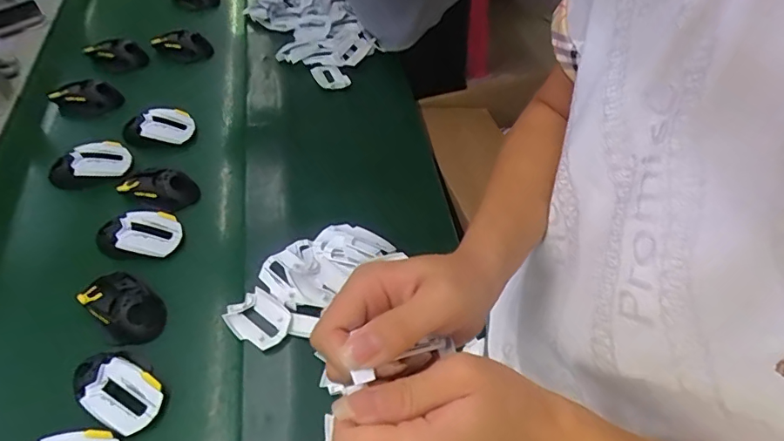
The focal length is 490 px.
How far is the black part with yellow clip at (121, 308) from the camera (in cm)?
63.6
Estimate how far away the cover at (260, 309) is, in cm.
61.7
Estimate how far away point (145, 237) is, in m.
0.68
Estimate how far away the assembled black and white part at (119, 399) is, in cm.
56.2
